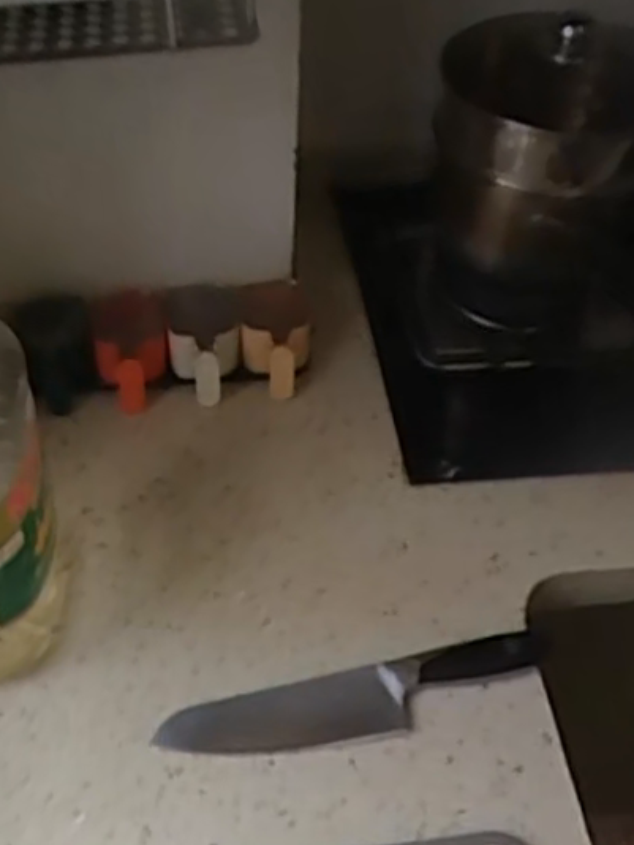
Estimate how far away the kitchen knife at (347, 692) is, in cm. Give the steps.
Edge pixels: (159, 747), (541, 657)
True size across the view: about 27.8 cm
Size in the image = sqrt((541 - 159)^2 + (747 - 657)^2) = 392 px
Focal length: about 1010 px
Distance from the camera = focal length * true size / size in the image = 1010 * 27.8 / 392 = 71.6 cm
